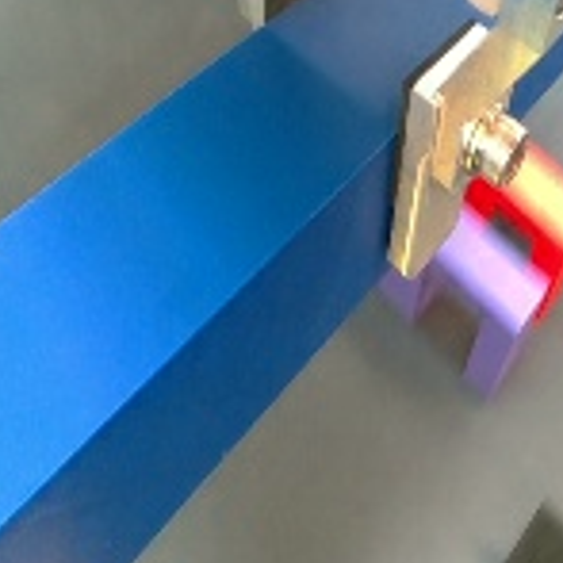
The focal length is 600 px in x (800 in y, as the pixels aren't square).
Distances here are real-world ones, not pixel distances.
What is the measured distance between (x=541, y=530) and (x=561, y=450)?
0.067 metres

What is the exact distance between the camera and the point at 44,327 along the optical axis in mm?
107

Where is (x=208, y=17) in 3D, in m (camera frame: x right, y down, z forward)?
(-0.052, -0.143, 0.438)

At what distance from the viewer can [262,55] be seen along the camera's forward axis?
0.143m

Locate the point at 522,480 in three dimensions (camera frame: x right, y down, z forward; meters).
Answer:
(0.145, 0.090, 0.350)

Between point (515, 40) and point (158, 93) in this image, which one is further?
point (158, 93)

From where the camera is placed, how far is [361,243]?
14.0 centimetres

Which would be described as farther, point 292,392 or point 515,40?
point 292,392

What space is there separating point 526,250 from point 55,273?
33.0 centimetres

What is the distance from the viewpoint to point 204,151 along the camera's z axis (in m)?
0.127

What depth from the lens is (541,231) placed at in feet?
1.175

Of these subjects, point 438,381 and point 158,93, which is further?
point 158,93

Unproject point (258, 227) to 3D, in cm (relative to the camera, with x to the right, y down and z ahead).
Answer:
(-0.4, -0.8, 11.7)

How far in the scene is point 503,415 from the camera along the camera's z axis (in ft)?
1.211

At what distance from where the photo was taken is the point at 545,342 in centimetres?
39.2

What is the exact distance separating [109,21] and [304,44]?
29.0 cm

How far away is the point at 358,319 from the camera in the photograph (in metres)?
0.402

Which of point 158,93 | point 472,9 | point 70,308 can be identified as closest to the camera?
point 70,308

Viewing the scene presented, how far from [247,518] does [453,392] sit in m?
0.142

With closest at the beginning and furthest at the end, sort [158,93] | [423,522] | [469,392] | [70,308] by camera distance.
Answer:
[70,308]
[423,522]
[469,392]
[158,93]

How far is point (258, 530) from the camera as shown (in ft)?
1.113

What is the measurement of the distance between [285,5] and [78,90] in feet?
0.887

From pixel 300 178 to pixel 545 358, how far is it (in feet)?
1.048
